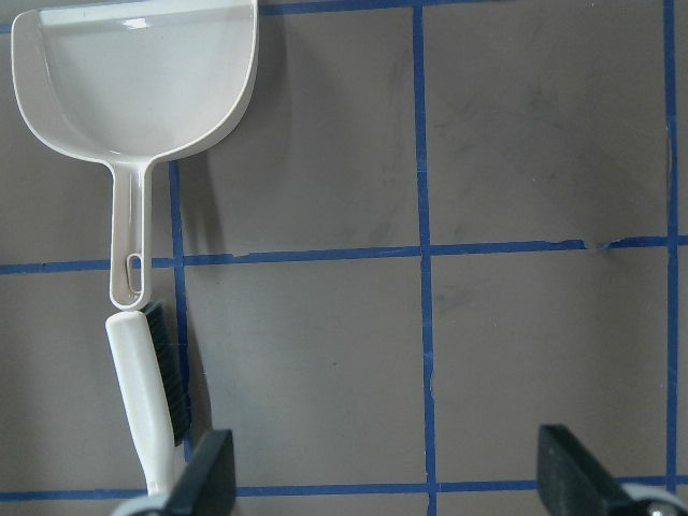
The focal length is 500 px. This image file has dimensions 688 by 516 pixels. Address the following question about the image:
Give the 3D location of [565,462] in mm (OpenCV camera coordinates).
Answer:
(55, 54, 127)

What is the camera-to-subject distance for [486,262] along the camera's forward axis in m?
0.48

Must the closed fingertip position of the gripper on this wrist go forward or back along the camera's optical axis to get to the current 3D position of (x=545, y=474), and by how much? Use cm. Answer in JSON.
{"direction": "back", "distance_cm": 1.9}

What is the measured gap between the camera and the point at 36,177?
0.49m

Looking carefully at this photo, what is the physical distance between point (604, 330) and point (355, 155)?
0.30 meters

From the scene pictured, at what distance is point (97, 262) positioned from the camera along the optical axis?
496mm

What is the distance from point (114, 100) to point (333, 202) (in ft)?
0.78

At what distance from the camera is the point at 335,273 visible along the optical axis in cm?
48.9

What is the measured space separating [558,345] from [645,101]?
0.25 m

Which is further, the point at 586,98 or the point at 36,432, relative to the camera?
the point at 36,432

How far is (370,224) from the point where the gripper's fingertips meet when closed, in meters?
0.34

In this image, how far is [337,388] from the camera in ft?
1.63

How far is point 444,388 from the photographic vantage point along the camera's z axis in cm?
49.2

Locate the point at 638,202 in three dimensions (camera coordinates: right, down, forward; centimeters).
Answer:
(27.5, -5.0, 47.5)

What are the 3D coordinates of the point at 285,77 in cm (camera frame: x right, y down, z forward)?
(-6.3, -17.0, 47.9)

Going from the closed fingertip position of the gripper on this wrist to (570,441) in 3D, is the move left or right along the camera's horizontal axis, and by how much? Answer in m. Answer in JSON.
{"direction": "right", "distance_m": 0.048}

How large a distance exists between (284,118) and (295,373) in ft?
0.82

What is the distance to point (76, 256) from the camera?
1.628 feet

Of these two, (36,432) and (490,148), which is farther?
(36,432)

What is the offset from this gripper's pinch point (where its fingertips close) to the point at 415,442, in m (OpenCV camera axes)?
(0.054, 0.128, 0.336)

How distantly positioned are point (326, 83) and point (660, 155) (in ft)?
1.07

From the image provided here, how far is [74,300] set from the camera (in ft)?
1.64

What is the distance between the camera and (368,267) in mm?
488

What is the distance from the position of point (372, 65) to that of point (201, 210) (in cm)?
21.8
